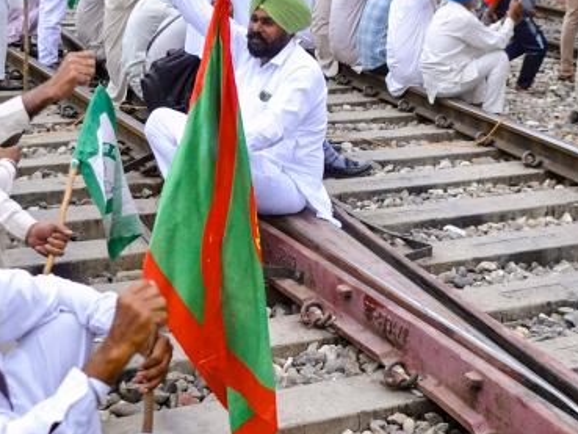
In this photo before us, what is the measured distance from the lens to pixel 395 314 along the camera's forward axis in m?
4.44

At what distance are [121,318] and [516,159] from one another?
4.88m

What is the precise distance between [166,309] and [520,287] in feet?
8.54

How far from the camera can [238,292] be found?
3.36 metres

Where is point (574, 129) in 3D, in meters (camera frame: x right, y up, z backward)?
(2.06, 0.63, -8.22)

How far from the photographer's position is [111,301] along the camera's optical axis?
333cm

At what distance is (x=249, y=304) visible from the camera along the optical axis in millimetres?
3348

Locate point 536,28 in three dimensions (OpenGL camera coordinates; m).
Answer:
(2.03, 1.54, -9.31)

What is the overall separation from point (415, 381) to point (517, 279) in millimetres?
1333

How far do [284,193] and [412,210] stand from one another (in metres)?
1.03

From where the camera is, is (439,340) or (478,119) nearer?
(439,340)

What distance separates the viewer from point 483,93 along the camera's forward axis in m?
8.18

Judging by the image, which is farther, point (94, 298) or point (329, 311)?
point (329, 311)

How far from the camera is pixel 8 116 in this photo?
4.35 m

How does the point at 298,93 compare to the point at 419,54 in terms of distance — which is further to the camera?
the point at 419,54

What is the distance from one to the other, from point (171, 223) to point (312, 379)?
1302mm

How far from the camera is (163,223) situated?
3.29 metres

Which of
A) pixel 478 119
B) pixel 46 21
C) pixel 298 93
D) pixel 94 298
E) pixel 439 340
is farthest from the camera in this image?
pixel 46 21

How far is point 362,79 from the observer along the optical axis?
31.4ft

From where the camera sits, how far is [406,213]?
244 inches

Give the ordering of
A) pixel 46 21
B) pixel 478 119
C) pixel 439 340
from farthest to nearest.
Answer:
pixel 46 21, pixel 478 119, pixel 439 340

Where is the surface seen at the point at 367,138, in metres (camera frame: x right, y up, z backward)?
(0.53, 0.52, -7.75)

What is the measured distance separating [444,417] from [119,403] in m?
1.15
